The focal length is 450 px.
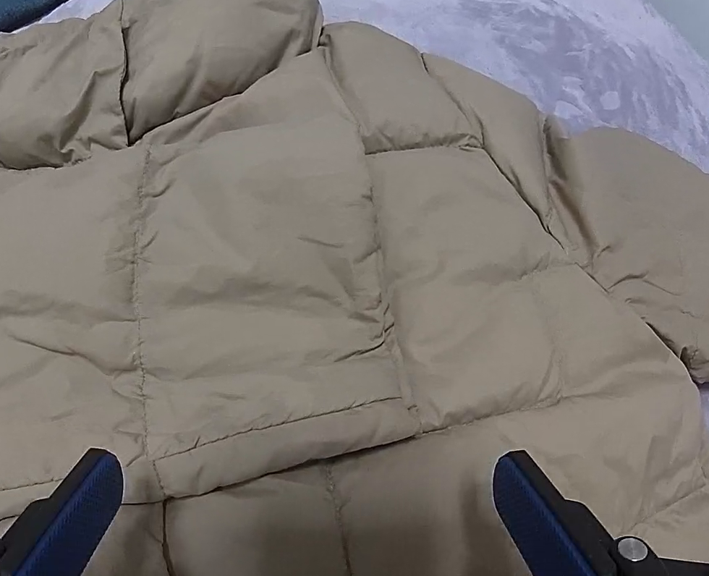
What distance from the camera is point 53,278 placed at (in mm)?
148

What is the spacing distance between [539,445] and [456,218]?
10.1 cm

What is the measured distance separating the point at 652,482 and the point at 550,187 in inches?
5.88

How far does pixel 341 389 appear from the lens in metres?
0.160

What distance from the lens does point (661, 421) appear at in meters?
0.164

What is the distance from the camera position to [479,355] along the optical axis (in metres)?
0.172

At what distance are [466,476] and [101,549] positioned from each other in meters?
0.130

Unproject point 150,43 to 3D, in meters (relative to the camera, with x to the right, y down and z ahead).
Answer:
(-0.099, -0.127, 0.186)

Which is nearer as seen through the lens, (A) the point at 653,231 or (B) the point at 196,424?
(B) the point at 196,424

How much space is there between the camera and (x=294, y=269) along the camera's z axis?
0.570 feet

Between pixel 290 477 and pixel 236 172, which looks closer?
pixel 290 477

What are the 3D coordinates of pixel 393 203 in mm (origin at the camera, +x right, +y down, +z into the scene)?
(17, -37, 192)

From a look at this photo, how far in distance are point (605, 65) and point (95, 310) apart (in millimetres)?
430

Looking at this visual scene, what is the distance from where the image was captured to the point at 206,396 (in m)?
0.152

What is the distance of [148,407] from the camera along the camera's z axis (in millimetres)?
142

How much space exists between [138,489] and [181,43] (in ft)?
0.652

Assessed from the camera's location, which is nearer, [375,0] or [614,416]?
[614,416]

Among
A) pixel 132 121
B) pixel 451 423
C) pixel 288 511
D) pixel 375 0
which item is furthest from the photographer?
pixel 375 0

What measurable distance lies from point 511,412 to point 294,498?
3.45 inches

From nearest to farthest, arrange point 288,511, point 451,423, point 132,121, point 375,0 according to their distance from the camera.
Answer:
1. point 288,511
2. point 451,423
3. point 132,121
4. point 375,0

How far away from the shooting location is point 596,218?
0.203 meters

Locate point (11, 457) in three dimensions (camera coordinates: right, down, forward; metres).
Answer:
(-0.120, 0.058, 0.115)

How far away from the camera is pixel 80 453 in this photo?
0.414ft
